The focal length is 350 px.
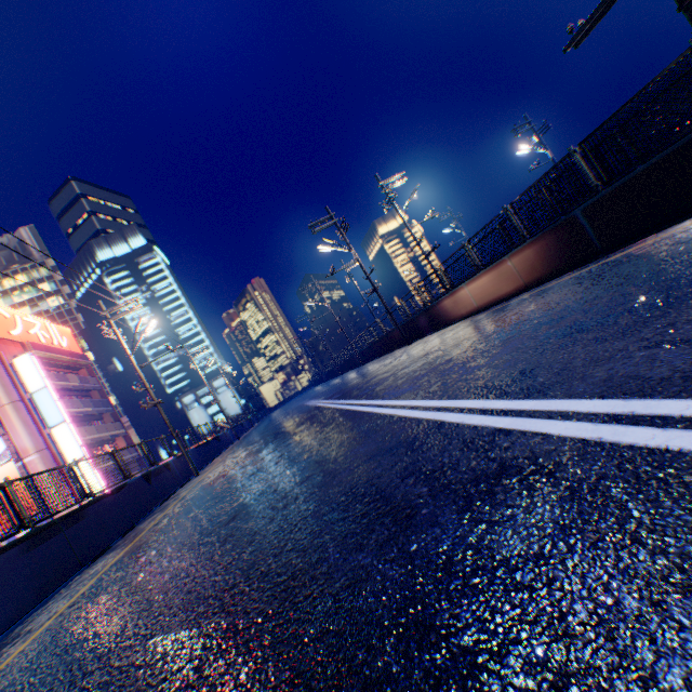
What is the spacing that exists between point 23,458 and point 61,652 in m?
33.3

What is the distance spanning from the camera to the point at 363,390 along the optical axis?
10531mm

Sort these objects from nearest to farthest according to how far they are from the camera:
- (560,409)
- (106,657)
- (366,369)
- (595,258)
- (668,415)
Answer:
(668,415)
(560,409)
(106,657)
(595,258)
(366,369)

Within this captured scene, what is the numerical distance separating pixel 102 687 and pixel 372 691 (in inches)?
88.4

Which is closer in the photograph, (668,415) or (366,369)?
(668,415)

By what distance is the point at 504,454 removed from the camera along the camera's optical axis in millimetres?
2152

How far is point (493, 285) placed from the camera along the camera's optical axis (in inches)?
495

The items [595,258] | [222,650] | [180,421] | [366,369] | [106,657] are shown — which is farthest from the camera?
[180,421]

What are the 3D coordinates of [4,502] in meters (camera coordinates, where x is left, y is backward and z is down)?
(7.26, -7.36, 3.32)

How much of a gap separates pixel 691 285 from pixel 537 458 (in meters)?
2.65

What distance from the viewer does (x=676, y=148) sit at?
644cm

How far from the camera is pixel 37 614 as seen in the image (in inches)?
234

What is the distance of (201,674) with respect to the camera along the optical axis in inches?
70.0

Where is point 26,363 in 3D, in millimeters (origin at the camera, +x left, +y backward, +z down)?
(27415, -29688, 1531)

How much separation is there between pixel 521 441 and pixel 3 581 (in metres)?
9.06

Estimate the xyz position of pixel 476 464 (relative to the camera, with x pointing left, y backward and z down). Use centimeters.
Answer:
(-84, -224, 77)

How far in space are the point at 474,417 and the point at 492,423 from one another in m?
0.34

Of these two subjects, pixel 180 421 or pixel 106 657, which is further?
pixel 180 421

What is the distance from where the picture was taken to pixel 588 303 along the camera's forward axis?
4.73 m

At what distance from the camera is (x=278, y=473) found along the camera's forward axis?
577 cm

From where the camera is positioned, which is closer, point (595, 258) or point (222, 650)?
point (222, 650)

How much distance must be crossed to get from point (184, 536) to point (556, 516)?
17.9 ft

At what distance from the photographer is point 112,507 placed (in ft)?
33.7
